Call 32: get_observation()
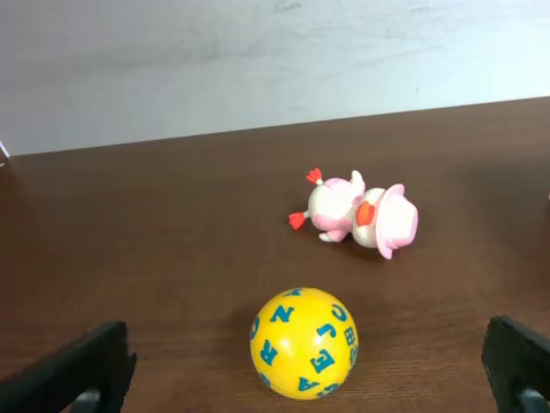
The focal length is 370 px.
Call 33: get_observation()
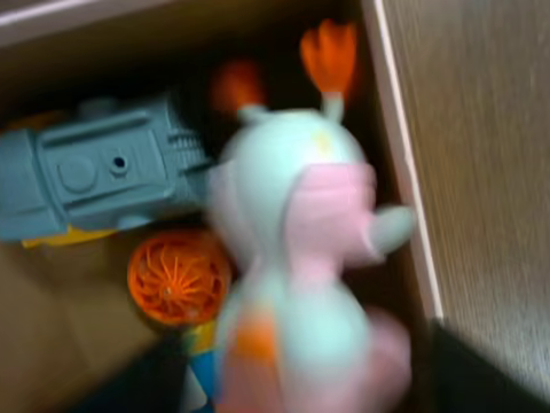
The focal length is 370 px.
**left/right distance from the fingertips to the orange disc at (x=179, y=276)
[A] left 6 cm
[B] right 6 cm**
[A] left 6 cm

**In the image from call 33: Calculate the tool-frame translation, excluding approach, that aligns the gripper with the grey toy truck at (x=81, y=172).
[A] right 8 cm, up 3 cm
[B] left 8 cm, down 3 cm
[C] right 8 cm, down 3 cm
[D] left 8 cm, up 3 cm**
[D] left 8 cm, up 3 cm

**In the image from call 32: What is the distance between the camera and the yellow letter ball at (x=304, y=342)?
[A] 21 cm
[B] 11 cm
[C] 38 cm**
[A] 21 cm

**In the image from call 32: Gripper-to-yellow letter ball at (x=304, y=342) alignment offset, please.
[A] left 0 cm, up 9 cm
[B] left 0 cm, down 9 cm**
[B] left 0 cm, down 9 cm

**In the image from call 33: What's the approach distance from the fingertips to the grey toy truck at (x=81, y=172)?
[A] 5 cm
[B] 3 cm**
[A] 5 cm

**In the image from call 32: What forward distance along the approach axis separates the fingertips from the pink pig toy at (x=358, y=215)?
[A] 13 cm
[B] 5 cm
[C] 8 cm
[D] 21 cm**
[D] 21 cm

